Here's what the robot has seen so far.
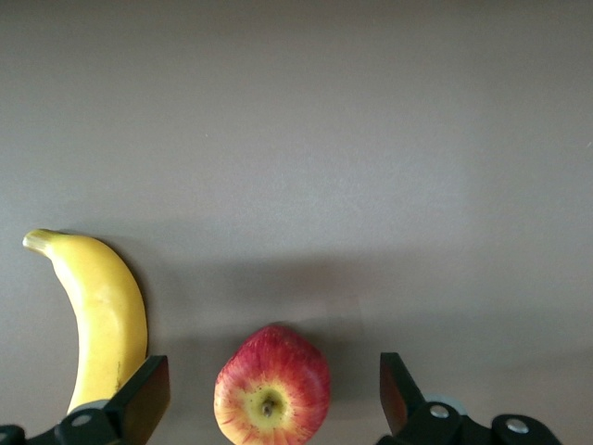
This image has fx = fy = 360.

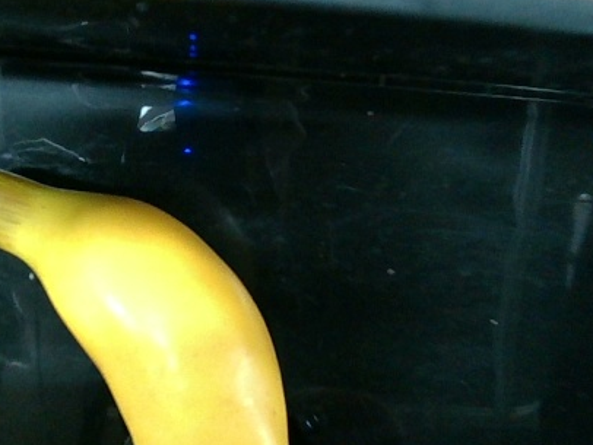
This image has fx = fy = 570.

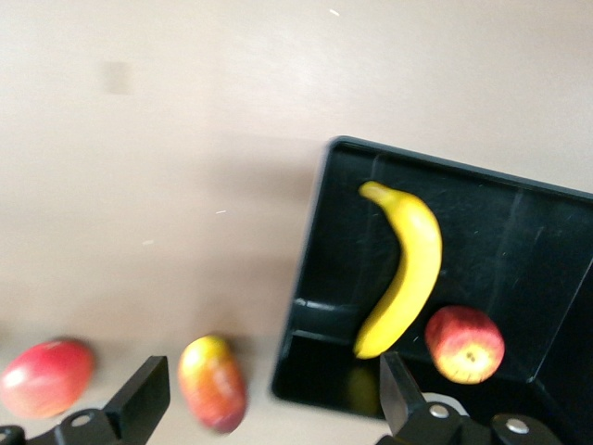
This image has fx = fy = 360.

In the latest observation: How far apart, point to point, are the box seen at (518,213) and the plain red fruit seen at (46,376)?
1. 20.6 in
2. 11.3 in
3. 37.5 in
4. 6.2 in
1

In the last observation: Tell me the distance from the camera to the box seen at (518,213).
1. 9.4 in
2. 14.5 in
2

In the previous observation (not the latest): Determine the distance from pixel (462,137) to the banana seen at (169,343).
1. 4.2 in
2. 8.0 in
1

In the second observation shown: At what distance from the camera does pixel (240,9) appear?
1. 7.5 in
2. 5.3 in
2

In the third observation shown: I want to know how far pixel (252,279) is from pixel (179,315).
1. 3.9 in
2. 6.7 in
1

